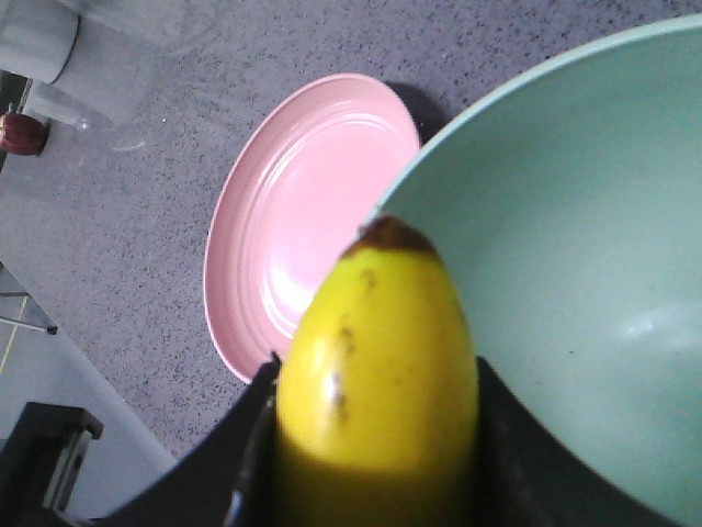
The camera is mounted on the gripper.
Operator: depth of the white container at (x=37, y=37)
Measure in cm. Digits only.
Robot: 93.1
